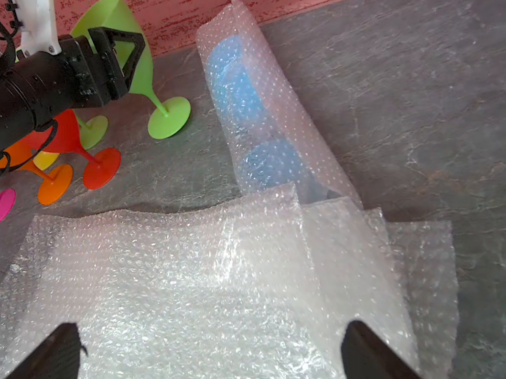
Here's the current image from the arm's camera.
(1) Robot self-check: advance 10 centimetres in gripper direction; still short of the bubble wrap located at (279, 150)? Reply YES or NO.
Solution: YES
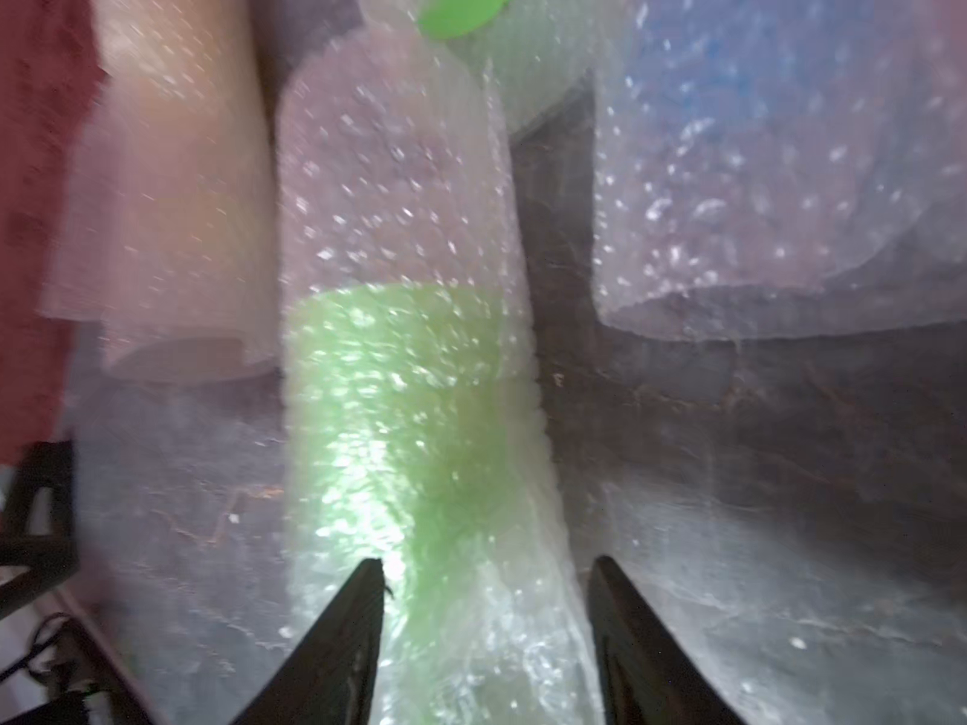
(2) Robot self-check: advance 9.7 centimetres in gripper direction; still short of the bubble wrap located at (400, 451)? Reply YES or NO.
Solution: NO
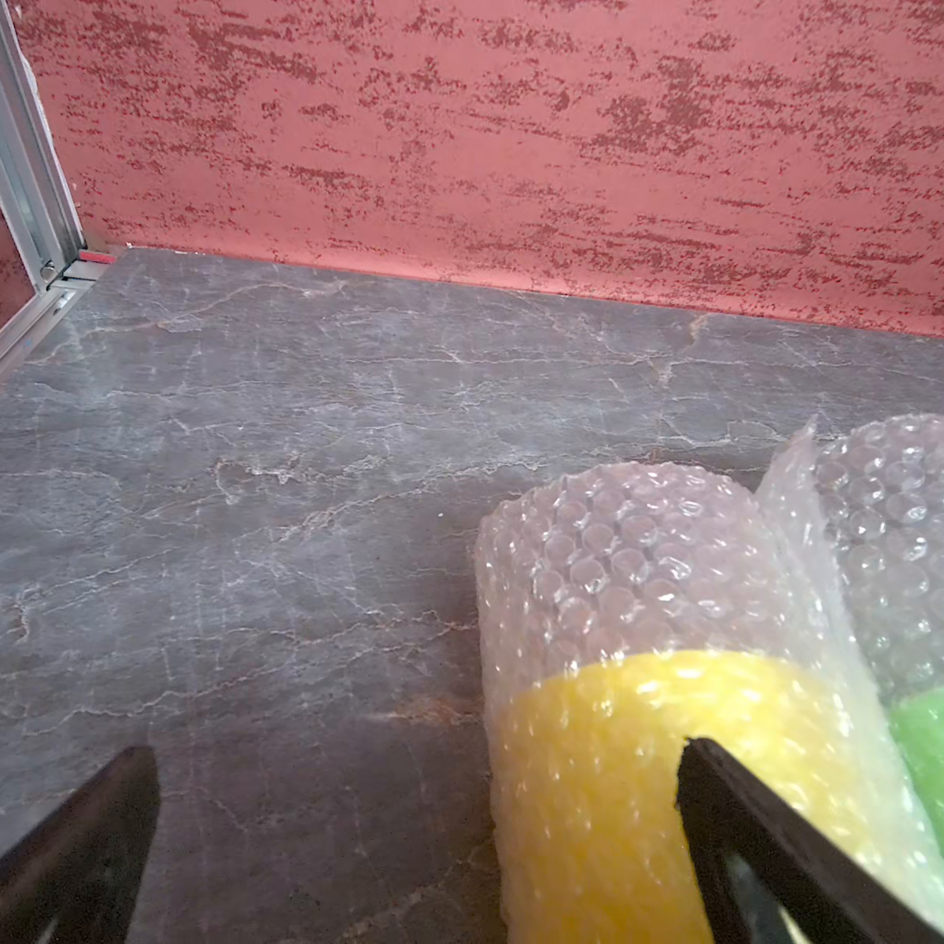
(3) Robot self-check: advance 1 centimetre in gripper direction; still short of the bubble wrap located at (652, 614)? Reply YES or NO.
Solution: YES
